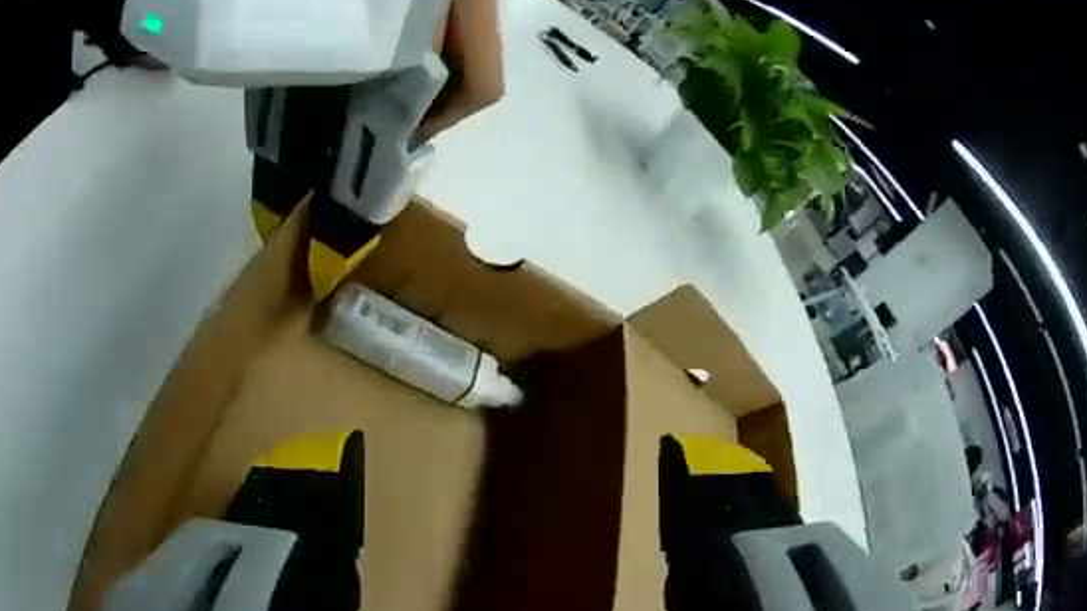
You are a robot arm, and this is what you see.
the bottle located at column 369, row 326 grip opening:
0.033 meters
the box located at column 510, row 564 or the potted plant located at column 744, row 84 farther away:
the potted plant
